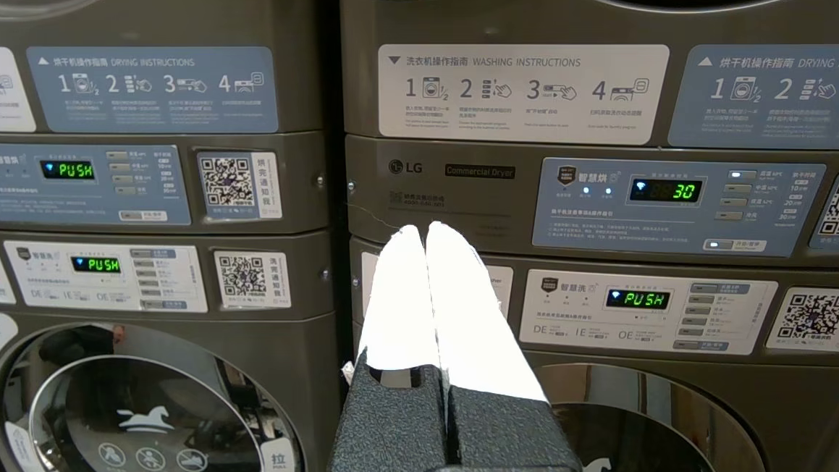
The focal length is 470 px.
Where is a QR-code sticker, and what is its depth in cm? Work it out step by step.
Pixel: (250, 271)
Edge pixels: (219, 280), (288, 279)
Apparent size = sqrt((288 - 219)^2 + (280 - 279)^2) = 69 px
Actual size ≈ 9.6 cm
Distance from the camera = focal length * actual size / apparent size = 470 * 9.6 / 69 = 65.4 cm
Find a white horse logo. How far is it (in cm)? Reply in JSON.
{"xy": [140, 423], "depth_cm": 80.4}
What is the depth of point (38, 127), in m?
0.574
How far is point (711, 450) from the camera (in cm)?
66.5
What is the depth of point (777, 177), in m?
0.494
